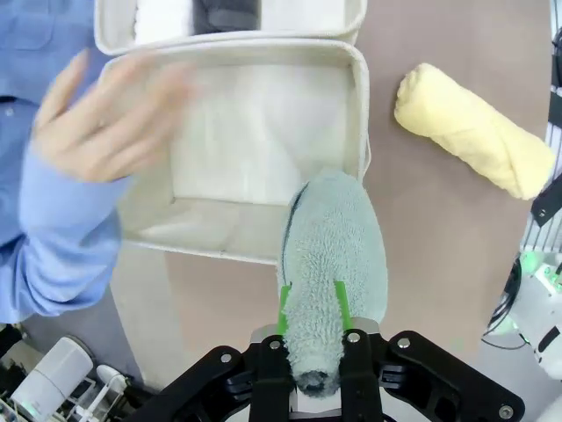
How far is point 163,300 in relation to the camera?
5.841 ft

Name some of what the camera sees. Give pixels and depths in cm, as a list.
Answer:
- yellow roll (474,129): 29.6 cm
- pale grey-green cone towel (333,258): 15.7 cm

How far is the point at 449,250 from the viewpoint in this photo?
43.4 cm

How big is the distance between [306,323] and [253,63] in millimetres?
355

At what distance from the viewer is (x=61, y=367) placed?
2.01m

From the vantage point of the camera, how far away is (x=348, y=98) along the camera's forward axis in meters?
0.38

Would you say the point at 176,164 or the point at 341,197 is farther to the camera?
the point at 176,164

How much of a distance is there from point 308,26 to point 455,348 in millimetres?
595

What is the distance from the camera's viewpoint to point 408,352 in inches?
3.74

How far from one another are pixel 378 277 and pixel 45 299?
0.38m

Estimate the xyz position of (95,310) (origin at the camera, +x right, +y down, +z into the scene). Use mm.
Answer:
(-1374, 722, 2030)

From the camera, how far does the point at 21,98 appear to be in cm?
29.5

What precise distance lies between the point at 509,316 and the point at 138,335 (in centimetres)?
218.6

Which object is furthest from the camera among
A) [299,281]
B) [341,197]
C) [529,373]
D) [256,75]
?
[529,373]

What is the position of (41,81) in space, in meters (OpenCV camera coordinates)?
(-0.318, -0.178, 0.314)

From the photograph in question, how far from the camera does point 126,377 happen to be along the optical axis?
229.6 centimetres

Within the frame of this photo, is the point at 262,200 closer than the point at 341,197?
No

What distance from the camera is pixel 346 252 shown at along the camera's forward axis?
0.17 m
